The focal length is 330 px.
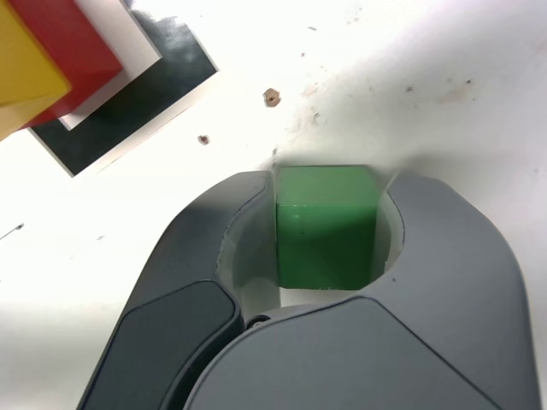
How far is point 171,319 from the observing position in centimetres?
6.7

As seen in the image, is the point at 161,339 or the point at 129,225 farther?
the point at 129,225

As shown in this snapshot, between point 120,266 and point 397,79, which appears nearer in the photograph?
point 397,79

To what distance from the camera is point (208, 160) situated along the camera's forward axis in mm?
167

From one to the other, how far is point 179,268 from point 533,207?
175mm

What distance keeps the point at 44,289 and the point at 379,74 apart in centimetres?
23.5

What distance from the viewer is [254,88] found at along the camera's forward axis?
0.150m

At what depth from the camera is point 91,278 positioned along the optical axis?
20.7 centimetres

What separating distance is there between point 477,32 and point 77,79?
0.157m

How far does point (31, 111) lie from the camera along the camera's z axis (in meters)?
0.110

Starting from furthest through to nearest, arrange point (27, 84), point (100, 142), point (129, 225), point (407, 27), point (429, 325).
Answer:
point (129, 225) > point (100, 142) > point (407, 27) > point (27, 84) > point (429, 325)

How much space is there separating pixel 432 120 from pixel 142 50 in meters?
0.134

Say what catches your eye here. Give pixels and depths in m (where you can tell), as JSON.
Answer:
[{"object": "yellow cube", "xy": [26, 73], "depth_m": 0.102}, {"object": "green cube", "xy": [325, 227]}]

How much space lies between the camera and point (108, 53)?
0.144m

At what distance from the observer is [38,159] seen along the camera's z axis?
174mm

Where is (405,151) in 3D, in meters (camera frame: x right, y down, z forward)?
(0.064, -0.026, 0.158)

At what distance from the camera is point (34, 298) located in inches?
8.61

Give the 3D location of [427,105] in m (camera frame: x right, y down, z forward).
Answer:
(0.070, -0.045, 0.148)
